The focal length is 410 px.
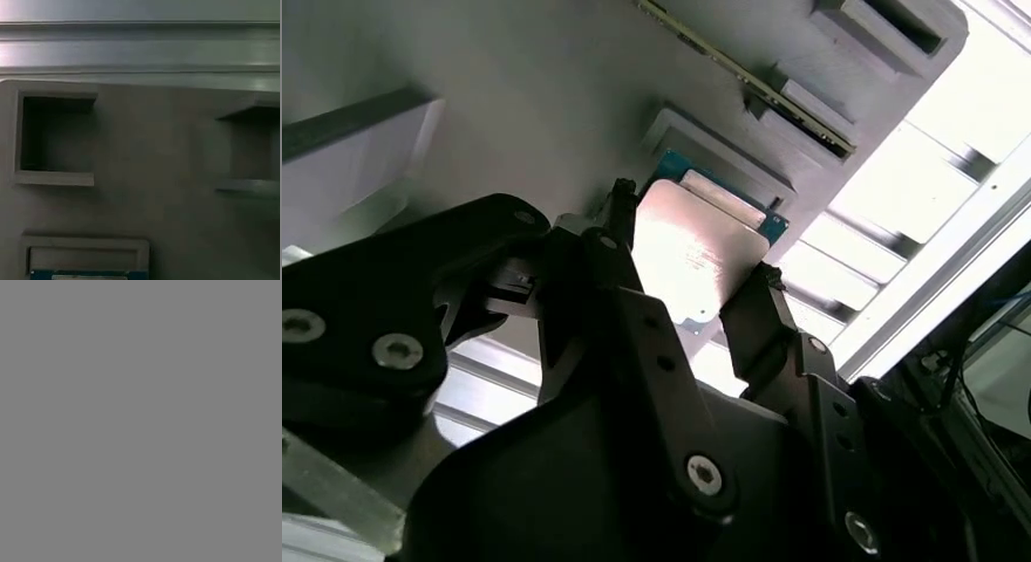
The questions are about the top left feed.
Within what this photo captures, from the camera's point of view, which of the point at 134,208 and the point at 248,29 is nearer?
the point at 134,208

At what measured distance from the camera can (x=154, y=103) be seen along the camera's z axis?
7.86 inches

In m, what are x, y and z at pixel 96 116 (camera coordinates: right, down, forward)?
(-0.021, -0.011, 0.193)

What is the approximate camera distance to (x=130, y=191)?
0.194 m

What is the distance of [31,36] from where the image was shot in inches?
7.74

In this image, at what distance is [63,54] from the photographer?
7.83 inches

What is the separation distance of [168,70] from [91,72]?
0.038 m

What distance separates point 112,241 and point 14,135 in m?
0.067

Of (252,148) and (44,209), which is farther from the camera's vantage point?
(252,148)

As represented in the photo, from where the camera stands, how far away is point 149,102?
0.199 m

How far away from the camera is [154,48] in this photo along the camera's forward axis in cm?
20.9

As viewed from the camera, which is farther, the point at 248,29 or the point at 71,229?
the point at 248,29

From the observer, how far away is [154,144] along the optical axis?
0.198m

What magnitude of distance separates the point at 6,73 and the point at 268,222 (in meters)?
0.144

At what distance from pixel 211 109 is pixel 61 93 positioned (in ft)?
0.261

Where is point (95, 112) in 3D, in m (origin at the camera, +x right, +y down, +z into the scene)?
(-0.021, -0.013, 0.194)

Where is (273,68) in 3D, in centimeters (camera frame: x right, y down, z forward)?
(6.5, -3.5, 22.0)

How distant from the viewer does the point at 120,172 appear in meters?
0.194

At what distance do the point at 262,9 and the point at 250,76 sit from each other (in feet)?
0.113

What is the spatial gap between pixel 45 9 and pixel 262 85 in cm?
11.3

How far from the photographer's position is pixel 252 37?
0.219 metres
